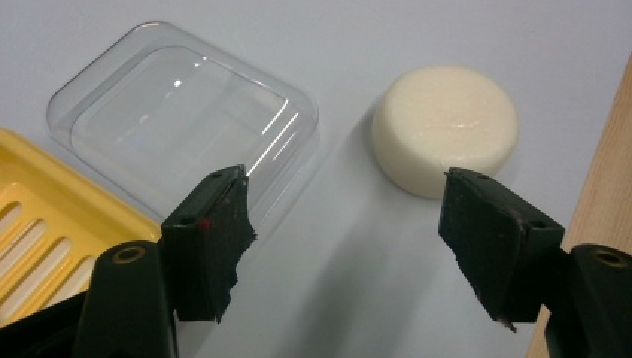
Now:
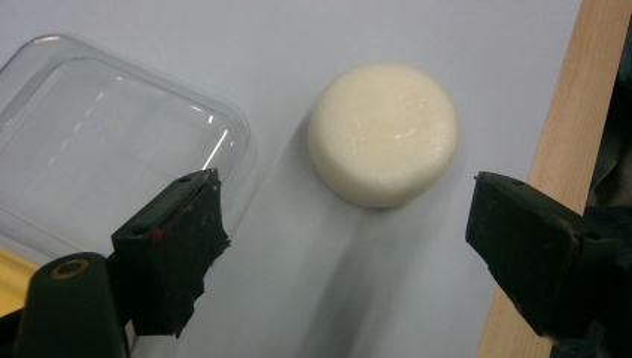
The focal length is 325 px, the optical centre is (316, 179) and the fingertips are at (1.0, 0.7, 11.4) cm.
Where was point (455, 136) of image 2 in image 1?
[515, 132]
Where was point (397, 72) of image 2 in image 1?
[463, 72]
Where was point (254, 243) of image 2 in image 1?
[306, 222]
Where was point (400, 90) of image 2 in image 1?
[465, 87]
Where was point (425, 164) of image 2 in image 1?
[486, 152]
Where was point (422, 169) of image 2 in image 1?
[483, 156]
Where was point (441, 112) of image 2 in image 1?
[503, 110]
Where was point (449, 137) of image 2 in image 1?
[509, 132]
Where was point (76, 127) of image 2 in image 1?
[159, 102]
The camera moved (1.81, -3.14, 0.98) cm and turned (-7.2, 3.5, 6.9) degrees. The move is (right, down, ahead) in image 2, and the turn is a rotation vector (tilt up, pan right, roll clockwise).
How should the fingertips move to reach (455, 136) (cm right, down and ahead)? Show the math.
In image 1: (515, 132)
Lens distortion: small
Without the rotation = (515, 132) rotated by (7.2, -3.5, -6.9) degrees = (485, 69)
Parallax in y = 69 - 136 = -67 px
Pixels from centre = 69 - 179 = -110 px
Depth = (focal length * move down - pixels from centre * move ahead) / parallax = (325 * (-3.14) - (-110) * 0.98) / (-67) = (-1020.5 - (-107.8)) / (-67) = -912.7 / (-67) = 13.6 cm
Right of the camera = (x - centre x) * depth / focal length = (455 - 316) * 13.6 / 325 = 5.8 cm
Down from the camera = (y - centre y) * depth / focal length = (136 - 179) * 13.6 / 325 = -1.8 cm
Offset = (right, down, depth) - fingertips = (5.8, -1.8, 13.6) - (1.0, 0.7, 11.4) = (4.8, -2.5, 2.2) cm
If I closed now, would that point be between the fingertips? no
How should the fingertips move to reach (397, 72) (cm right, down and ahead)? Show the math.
In image 1: (463, 72)
Lens distortion: small
Without the rotation = (463, 72) rotated by (7.2, -3.5, -6.9) degrees = (430, 11)
Parallax in y = 11 - 72 = -61 px
Pixels from centre = 11 - 179 = -168 px
Depth = (focal length * move down - pixels from centre * move ahead) / parallax = (325 * (-3.14) - (-168) * 0.98) / (-61) = (-1020.5 - (-164.64)) / (-61) = -855.86 / (-61) = 14.0 cm
Right of the camera = (x - centre x) * depth / focal length = (397 - 316) * 14.0 / 325 = 3.5 cm
Down from the camera = (y - centre y) * depth / focal length = (72 - 179) * 14.0 / 325 = -4.6 cm
Offset = (right, down, depth) - fingertips = (3.5, -4.6, 14.0) - (1.0, 0.7, 11.4) = (2.5, -5.3, 2.6) cm
If I closed now, would that point be between the fingertips? no
